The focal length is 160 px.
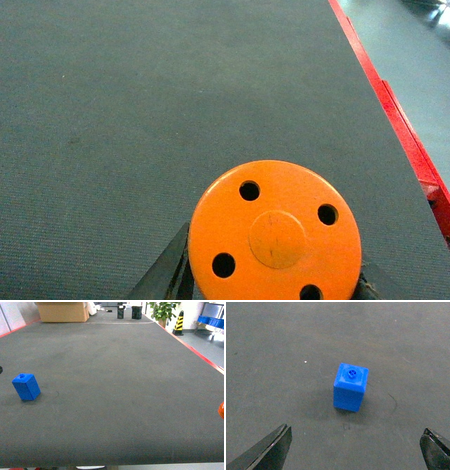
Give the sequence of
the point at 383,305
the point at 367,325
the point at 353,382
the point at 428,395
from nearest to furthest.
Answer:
the point at 353,382 < the point at 428,395 < the point at 367,325 < the point at 383,305

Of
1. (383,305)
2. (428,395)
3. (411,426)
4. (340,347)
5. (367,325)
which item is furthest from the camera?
(383,305)

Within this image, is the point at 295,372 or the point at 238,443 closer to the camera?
the point at 238,443

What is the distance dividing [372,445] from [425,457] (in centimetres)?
15.7

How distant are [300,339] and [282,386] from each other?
5.40 inches

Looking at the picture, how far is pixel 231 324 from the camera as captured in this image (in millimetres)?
404

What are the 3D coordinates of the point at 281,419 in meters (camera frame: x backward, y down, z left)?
(-0.263, 0.056, 0.092)

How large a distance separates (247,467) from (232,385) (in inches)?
11.14

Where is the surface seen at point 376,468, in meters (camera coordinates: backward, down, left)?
(-0.225, 0.120, -0.056)

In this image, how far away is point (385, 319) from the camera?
44.9cm

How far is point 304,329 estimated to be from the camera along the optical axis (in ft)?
1.327

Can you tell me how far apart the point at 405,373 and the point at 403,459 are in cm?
17.4

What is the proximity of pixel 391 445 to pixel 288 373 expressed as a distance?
0.229 metres

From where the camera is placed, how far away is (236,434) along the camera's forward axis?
0.815 feet

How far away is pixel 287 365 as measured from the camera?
33.1 centimetres

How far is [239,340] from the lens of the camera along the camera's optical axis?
37.1 centimetres

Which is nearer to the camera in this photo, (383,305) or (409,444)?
(409,444)

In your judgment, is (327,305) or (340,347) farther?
(327,305)

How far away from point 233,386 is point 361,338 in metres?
0.291

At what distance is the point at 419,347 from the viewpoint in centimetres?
38.3

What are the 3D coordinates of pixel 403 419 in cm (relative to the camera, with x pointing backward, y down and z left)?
(-26.9, 5.8, -11.4)

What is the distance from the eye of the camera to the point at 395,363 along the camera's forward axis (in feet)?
1.135

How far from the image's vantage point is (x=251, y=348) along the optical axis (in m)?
0.357
